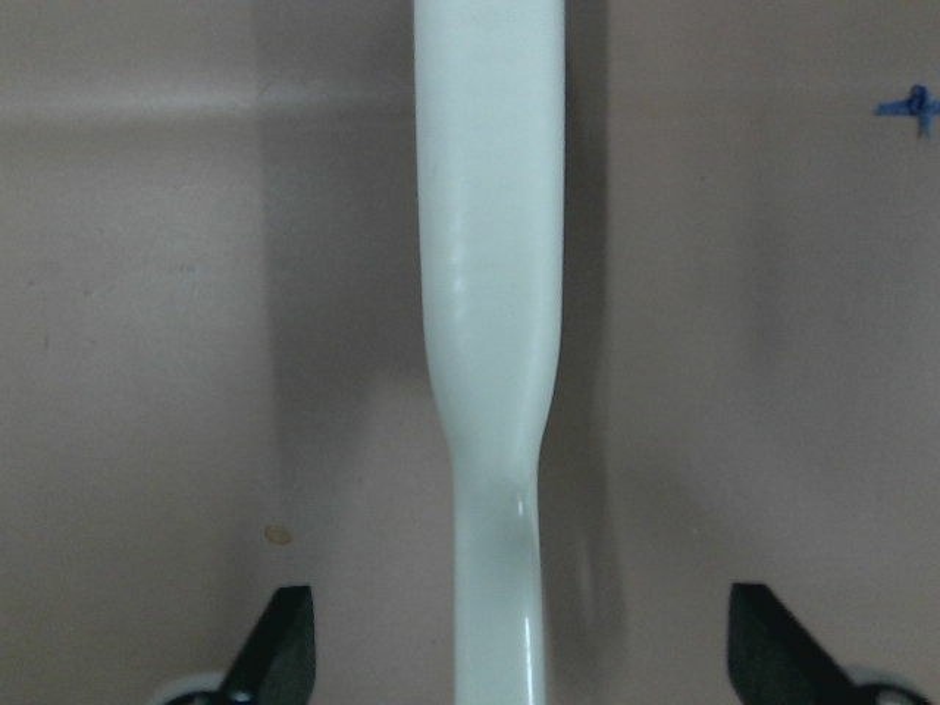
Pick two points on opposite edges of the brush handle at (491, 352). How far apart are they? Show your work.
Actual span ≈ 3.6 cm
Opposite edges: (428, 352), (557, 352)
Span in pixels = 557 - 428 = 129 px
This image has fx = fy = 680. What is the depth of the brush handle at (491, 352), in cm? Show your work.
Distance from the camera = focal length * actual span / span in pixels = 680 * 3.6 / 129 = 19.0 cm
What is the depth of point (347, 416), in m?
0.247
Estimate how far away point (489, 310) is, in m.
0.185
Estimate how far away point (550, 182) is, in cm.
18.3
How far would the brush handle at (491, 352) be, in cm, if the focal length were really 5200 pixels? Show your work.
Distance from the camera = focal length * actual span / span in pixels = 5200 * 3.6 / 129 = 145.1 cm
